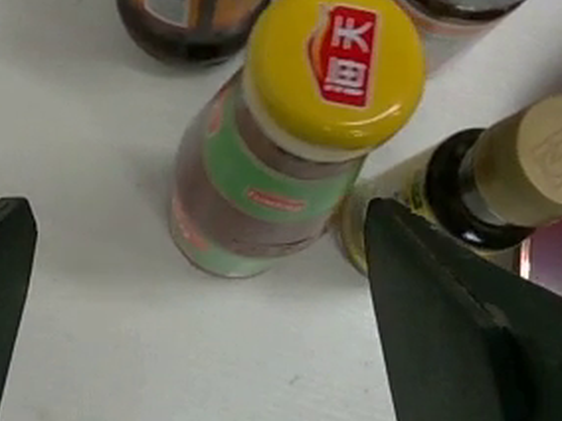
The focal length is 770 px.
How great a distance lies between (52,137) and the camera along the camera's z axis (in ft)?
1.038

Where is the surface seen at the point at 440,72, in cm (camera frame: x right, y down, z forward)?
(7.0, -6.1, 34.1)

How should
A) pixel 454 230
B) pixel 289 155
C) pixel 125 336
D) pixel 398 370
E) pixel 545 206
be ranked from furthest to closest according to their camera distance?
pixel 125 336 > pixel 454 230 > pixel 545 206 > pixel 289 155 > pixel 398 370

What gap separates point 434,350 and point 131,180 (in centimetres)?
23.1

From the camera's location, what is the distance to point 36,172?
12.33 inches

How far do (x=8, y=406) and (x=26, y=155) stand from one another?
3.91 inches

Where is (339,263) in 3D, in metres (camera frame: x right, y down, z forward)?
(0.024, 0.022, 0.329)

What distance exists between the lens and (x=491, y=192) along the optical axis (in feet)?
0.656

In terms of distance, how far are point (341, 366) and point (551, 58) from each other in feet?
0.560

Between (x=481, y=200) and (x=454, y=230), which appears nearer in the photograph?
(x=481, y=200)

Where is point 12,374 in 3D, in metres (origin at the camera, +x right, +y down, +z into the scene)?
(-0.105, 0.064, 0.300)

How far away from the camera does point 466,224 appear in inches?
8.76

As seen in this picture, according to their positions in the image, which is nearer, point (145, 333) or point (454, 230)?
point (454, 230)

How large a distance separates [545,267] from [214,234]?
173mm

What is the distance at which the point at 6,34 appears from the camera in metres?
0.319

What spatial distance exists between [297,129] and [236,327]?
0.190 metres

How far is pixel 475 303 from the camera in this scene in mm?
95

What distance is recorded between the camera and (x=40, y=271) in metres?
0.308

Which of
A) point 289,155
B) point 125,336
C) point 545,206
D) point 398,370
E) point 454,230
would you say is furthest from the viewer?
point 125,336

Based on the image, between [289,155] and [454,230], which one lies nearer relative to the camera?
[289,155]

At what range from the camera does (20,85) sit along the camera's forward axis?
31.7 centimetres

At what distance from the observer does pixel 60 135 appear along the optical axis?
1.040 ft

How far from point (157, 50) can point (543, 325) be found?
0.250 m
